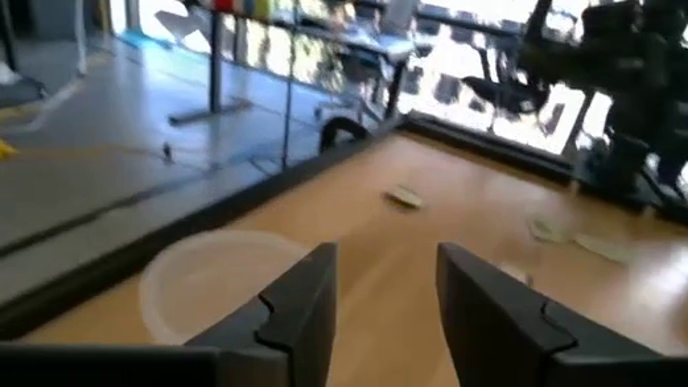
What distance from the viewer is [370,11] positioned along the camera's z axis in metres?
3.49

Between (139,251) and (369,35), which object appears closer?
(139,251)

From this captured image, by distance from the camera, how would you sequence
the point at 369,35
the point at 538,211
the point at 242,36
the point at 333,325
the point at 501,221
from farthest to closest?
the point at 242,36 > the point at 369,35 > the point at 538,211 > the point at 501,221 > the point at 333,325

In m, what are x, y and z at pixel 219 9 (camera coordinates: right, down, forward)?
(-0.706, -1.043, 2.390)

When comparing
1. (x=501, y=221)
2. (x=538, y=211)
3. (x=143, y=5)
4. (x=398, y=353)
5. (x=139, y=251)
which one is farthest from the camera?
(x=143, y=5)

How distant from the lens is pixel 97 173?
214.3cm

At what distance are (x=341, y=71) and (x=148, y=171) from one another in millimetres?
1692

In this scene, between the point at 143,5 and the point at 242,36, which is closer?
the point at 242,36

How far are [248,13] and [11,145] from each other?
146.0cm

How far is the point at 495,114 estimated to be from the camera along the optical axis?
3217 millimetres

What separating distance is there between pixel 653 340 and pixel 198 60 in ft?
14.84

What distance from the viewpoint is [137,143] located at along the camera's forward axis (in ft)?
8.31

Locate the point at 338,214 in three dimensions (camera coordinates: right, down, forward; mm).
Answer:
(-7, 24, 498)

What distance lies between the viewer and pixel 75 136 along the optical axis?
2471 millimetres

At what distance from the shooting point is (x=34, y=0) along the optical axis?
3.62 metres

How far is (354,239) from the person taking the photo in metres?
0.46

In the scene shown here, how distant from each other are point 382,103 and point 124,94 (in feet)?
6.56

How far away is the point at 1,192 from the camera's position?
185.5 cm

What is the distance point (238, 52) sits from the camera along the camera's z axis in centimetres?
406.9

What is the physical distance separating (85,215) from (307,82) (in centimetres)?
232.8

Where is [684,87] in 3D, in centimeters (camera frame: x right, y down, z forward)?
(46.1, -14.3, 57.9)

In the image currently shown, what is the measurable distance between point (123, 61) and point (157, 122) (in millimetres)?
1548

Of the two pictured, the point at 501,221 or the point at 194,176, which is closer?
the point at 501,221
